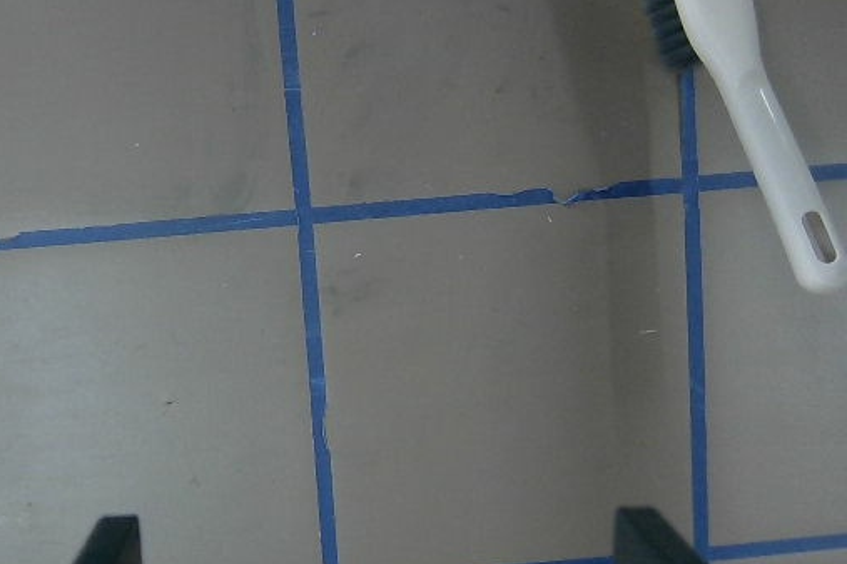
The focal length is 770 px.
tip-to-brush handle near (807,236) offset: Right: 24.0 centimetres; up: 4.3 centimetres; forward: 24.0 centimetres.
